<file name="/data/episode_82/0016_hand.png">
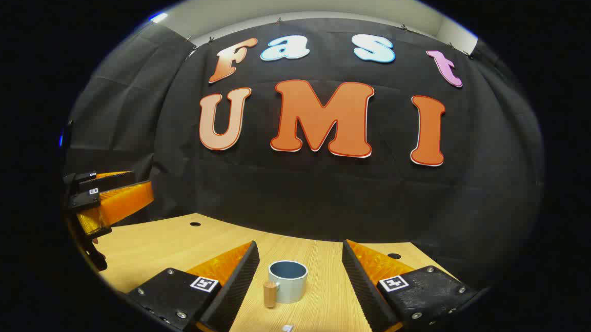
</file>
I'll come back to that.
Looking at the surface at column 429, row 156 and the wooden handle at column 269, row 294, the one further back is the surface at column 429, row 156.
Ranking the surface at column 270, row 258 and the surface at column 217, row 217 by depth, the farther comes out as the surface at column 217, row 217.
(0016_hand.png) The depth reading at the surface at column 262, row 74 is five hundred sixty-seven millimetres.
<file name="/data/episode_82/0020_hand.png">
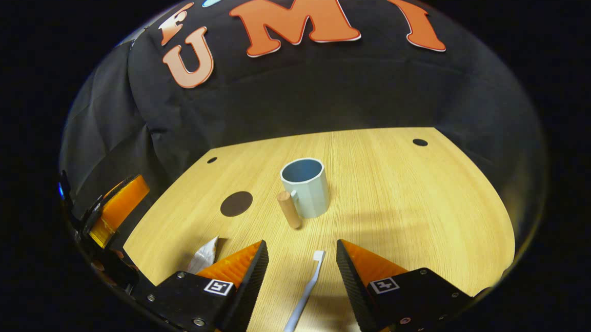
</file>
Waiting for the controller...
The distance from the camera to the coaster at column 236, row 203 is three hundred eighty millimetres.
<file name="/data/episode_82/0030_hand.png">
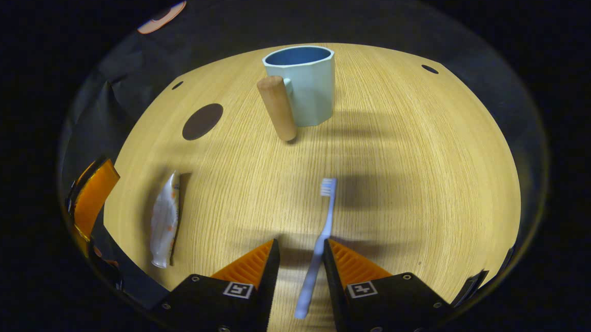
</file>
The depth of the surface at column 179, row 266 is one hundred forty-two millimetres.
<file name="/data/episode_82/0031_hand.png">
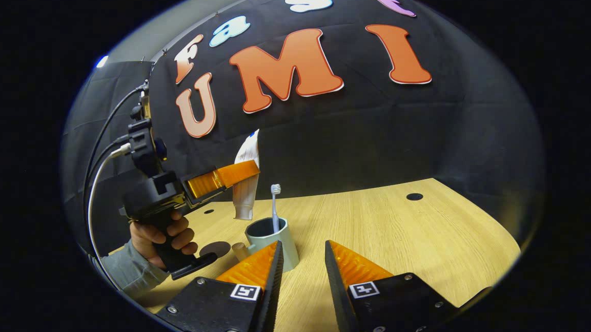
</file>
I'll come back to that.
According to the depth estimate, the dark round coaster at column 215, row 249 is three hundred twenty-six millimetres from the camera.
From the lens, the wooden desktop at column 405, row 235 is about two hundred twenty-five millimetres away.
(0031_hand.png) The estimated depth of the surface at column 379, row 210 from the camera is three hundred fifty-eight millimetres.
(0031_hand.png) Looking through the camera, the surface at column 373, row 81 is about three hundred ninety-one millimetres away.
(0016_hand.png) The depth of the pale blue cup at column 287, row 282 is two hundred six millimetres.
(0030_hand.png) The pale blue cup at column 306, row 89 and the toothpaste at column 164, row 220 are two hundred forty-nine millimetres apart.
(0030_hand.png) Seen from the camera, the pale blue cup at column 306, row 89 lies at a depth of one hundred fifty millimetres.
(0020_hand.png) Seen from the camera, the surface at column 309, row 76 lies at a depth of four hundred forty-four millimetres.
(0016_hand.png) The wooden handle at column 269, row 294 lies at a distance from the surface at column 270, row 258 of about two hundred thirty-nine millimetres.
